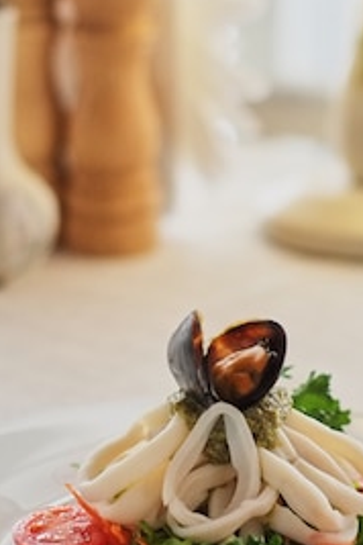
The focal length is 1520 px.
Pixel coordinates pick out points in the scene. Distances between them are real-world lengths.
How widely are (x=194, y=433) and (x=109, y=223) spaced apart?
0.63m

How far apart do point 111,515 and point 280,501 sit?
7cm

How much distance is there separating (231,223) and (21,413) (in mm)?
467

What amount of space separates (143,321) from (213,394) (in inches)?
18.3

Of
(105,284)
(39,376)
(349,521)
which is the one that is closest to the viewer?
(349,521)

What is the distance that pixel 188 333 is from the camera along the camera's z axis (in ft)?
2.19

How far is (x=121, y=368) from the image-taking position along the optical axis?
1.04 meters

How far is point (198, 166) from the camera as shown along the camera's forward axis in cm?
136

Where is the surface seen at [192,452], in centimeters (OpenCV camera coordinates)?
(0, 8, 66)

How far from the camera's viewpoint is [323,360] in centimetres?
105

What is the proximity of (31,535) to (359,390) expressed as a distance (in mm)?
373

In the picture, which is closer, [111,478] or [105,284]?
[111,478]

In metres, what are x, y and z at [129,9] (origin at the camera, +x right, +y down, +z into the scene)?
(-0.04, -0.22, 1.26)

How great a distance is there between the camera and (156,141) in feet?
4.28

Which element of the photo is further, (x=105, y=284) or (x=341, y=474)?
(x=105, y=284)

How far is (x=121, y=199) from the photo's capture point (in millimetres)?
1283

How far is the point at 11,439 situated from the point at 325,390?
0.17 metres

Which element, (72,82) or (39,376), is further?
(72,82)

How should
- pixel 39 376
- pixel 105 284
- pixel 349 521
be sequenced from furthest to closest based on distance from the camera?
1. pixel 105 284
2. pixel 39 376
3. pixel 349 521

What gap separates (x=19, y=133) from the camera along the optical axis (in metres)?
1.28

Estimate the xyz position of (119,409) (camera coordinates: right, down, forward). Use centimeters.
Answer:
(-3, 8, 85)

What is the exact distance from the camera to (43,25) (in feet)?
4.21

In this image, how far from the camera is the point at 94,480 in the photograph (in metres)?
0.68
